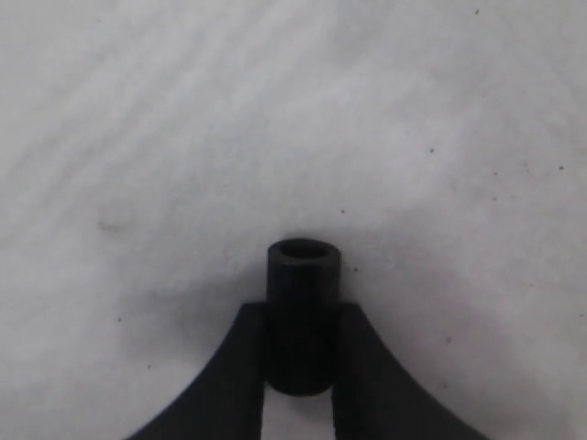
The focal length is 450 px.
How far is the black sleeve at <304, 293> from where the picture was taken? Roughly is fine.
0.10 m.
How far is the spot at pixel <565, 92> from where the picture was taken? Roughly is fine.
0.11 m.
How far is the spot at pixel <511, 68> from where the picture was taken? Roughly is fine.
0.11 m.
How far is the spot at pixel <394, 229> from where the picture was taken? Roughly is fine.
0.12 m.
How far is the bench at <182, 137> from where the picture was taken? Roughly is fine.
0.11 m.
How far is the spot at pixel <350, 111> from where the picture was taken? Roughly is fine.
0.11 m.
